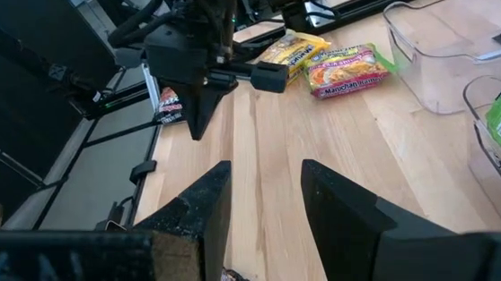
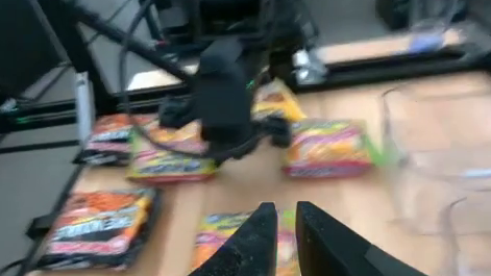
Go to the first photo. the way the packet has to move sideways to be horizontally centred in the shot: left.
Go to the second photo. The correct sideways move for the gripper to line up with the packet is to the left.
